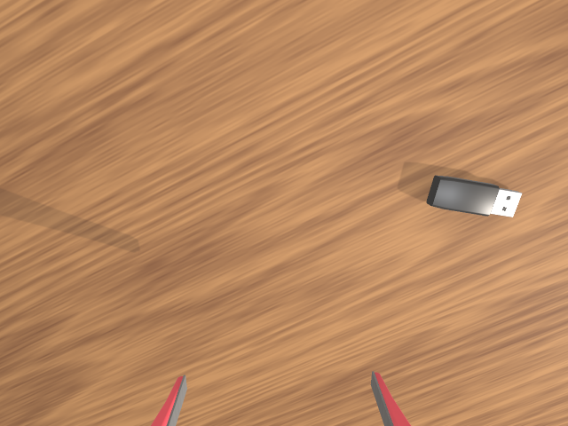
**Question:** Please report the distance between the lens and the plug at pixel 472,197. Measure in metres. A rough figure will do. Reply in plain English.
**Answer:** Looking through the camera, the plug at pixel 472,197 is about 0.15 m away.

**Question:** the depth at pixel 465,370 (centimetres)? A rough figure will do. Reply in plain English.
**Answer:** The depth of pixel 465,370 is 19 cm.

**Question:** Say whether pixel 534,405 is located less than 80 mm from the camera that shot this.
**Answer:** No

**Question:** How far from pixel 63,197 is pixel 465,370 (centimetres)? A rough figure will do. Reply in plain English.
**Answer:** Pixel 63,197 lies at a distance from pixel 465,370 of about 23 cm.

